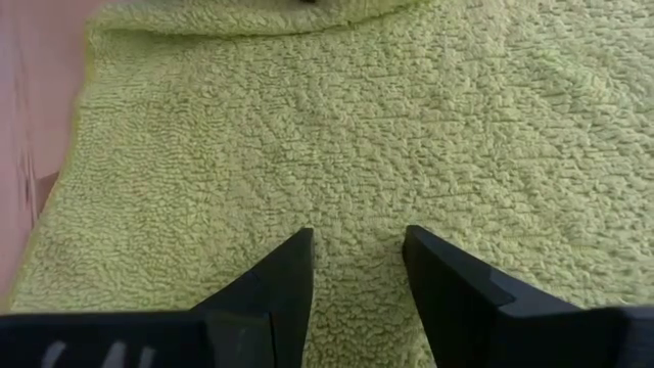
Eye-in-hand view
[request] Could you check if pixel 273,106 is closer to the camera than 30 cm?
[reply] Yes.
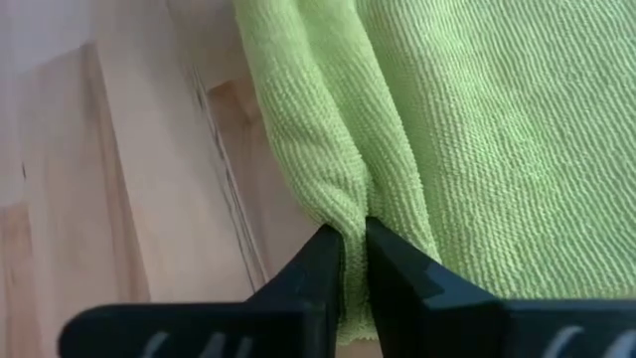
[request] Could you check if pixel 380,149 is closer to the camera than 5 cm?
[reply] No.
